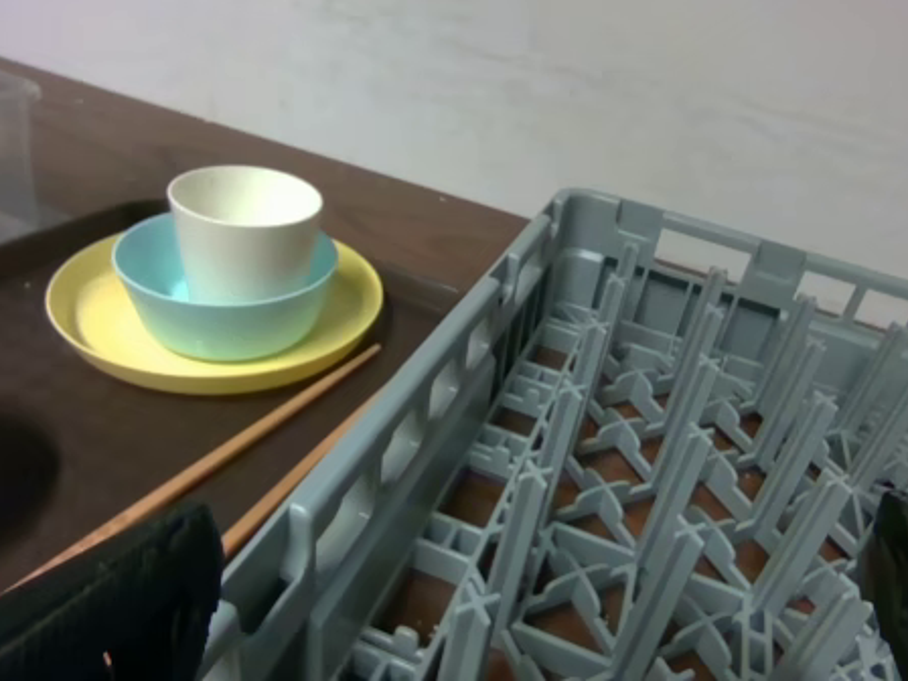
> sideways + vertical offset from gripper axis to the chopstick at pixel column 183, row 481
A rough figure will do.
6in left, 5in down
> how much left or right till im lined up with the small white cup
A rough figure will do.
6in left
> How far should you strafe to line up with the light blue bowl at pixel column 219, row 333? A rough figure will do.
7in left
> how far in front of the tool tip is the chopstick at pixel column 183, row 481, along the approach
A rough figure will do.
6in
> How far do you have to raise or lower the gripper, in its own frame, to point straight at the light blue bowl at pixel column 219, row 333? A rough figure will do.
3in down
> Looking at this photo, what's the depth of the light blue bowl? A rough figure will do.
14in
